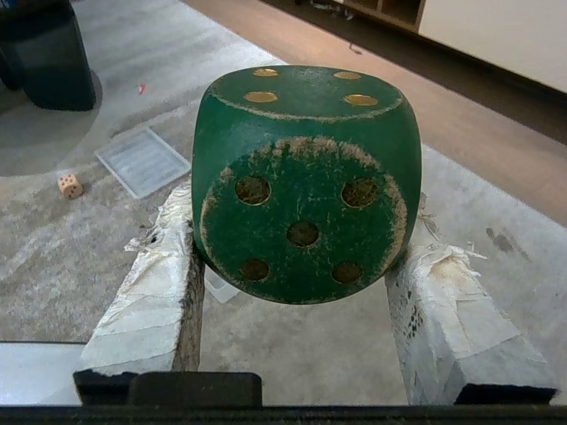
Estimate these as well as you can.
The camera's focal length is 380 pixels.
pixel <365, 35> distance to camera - 170.4 cm
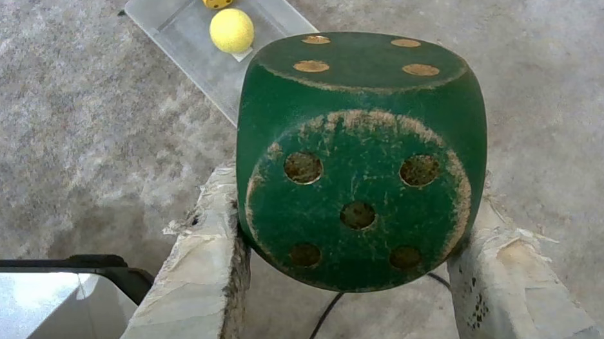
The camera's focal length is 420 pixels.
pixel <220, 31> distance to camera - 62.9 cm
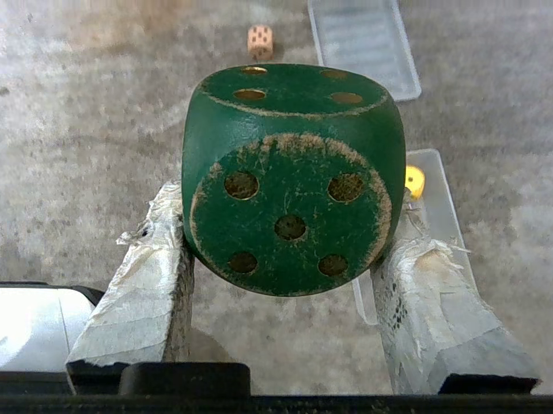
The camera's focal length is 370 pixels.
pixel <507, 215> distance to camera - 70.4 cm
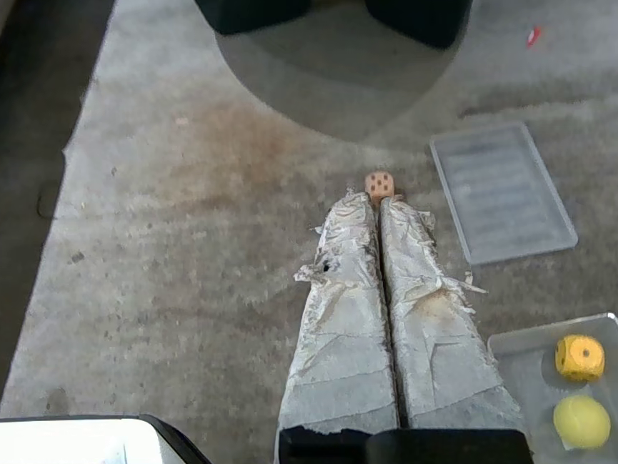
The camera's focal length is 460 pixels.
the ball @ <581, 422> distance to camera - 55.0 cm
